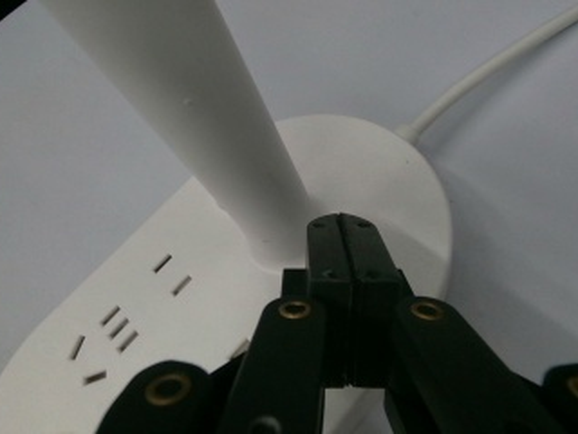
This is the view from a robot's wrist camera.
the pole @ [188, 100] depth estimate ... 67 mm
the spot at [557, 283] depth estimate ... 126 mm
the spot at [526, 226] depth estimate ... 137 mm
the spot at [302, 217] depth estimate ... 97 mm
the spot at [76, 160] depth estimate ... 228 mm
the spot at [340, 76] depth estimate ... 198 mm
